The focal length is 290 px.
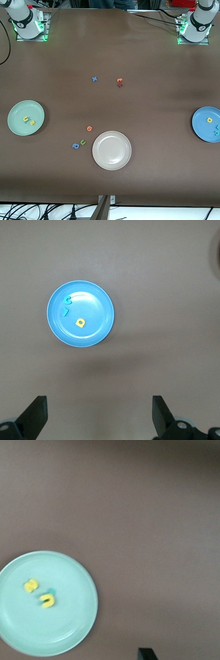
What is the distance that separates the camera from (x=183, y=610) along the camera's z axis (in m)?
0.596

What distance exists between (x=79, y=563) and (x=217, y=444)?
1.145ft

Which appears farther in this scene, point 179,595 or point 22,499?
point 179,595

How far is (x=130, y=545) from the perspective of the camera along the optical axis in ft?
1.885

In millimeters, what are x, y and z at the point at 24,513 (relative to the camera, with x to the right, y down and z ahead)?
(-162, -70, 542)

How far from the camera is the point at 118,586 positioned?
576mm

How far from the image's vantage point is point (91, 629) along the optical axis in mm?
573

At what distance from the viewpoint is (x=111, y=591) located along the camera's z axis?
57.5cm

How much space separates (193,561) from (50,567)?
276 millimetres

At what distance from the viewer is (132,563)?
0.577m

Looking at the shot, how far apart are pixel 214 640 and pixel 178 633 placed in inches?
2.94

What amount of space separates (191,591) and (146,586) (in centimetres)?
9.0

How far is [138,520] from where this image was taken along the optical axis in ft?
1.882

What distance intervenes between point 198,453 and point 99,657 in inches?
17.20

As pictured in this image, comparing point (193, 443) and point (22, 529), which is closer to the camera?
point (22, 529)

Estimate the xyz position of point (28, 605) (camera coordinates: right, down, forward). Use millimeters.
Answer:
(-156, 105, 548)

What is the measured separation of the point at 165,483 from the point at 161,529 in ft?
0.291

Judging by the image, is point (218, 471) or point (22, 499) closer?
point (22, 499)

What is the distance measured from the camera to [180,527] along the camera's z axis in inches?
23.07

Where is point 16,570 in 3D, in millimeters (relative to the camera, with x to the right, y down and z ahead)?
(-177, 38, 537)

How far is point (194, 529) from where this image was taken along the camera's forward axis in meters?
0.590
